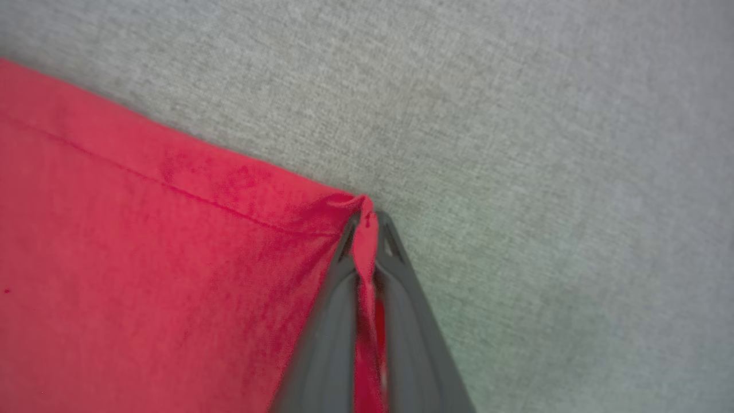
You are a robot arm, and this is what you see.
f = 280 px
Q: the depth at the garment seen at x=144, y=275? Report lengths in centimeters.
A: 7.9 cm
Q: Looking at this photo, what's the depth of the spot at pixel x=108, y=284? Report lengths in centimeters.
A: 7.7 cm
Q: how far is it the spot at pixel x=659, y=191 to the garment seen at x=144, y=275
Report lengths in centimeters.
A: 19.4 cm
